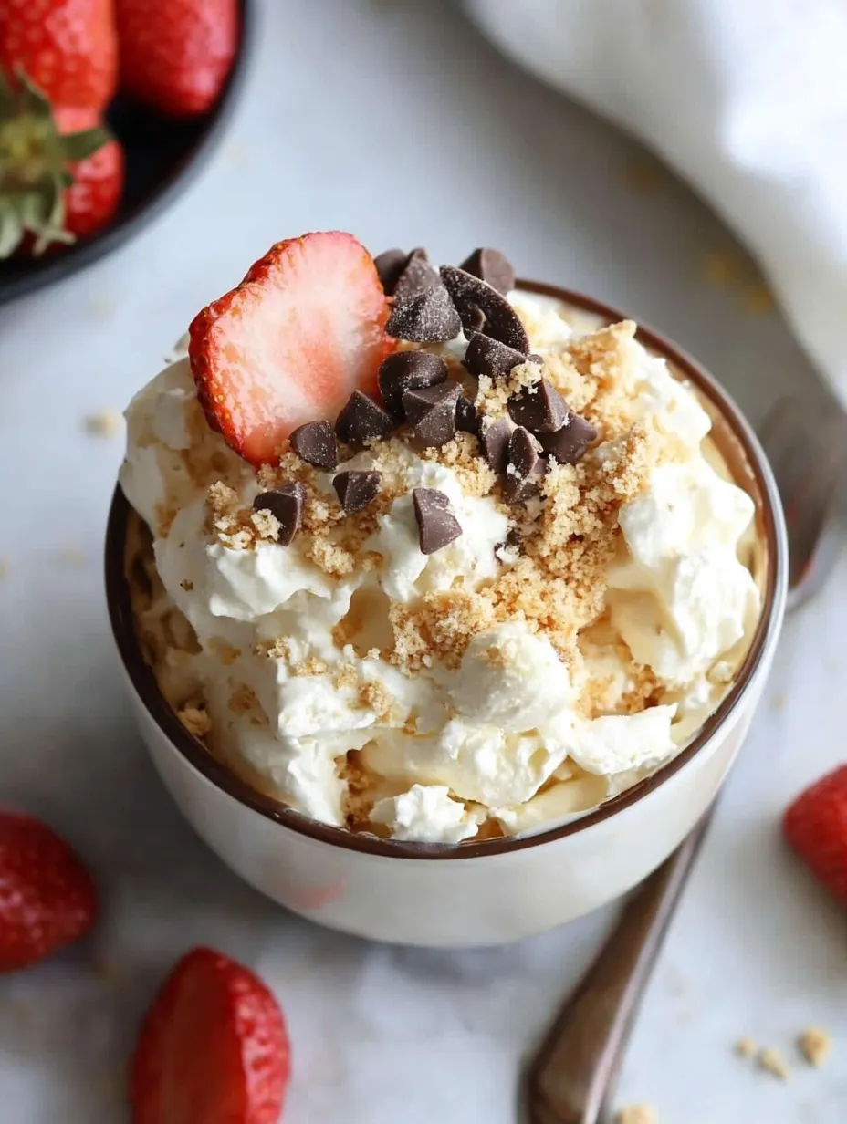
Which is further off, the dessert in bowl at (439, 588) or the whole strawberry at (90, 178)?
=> The whole strawberry
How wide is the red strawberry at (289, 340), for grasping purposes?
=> 26 millimetres
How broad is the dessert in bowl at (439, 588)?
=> 107 millimetres
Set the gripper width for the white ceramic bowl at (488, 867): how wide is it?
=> 98 millimetres
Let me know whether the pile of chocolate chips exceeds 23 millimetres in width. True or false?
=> True
